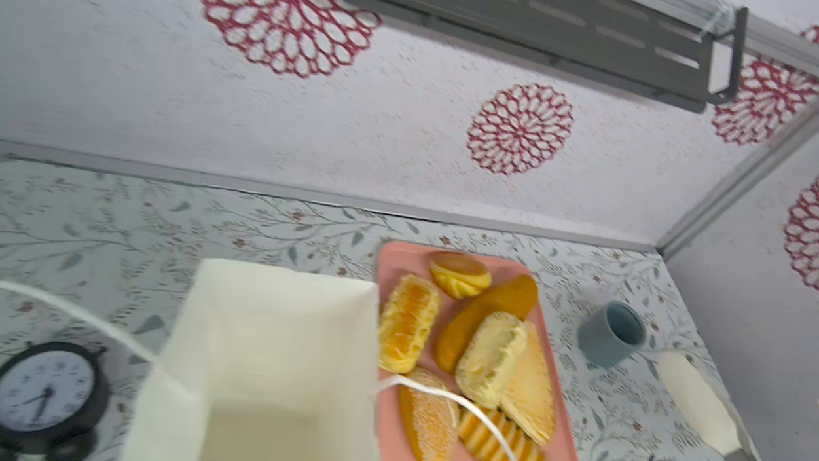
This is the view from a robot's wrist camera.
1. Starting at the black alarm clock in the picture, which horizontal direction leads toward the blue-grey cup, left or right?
right
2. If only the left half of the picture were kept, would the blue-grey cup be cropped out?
yes
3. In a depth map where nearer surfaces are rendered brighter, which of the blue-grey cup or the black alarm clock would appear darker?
the blue-grey cup
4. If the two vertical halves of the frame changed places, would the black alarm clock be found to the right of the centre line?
yes
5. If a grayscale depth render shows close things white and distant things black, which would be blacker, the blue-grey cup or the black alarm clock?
the blue-grey cup
